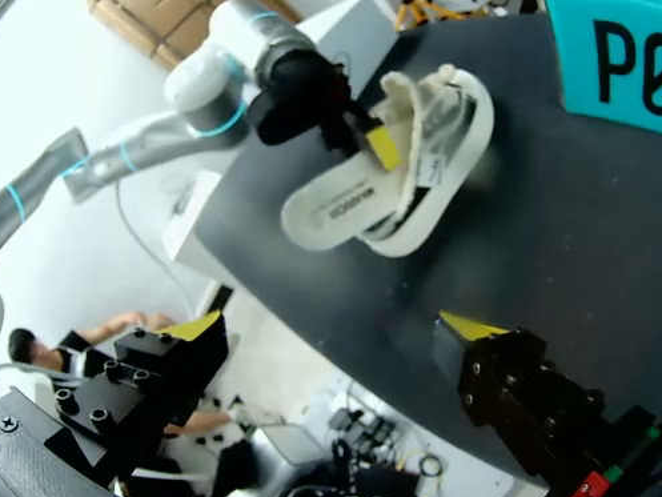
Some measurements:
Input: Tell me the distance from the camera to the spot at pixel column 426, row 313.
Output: approx. 10.0 inches
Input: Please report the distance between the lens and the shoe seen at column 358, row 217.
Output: approx. 9.9 inches
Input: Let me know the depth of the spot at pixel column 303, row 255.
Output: approx. 15.6 inches
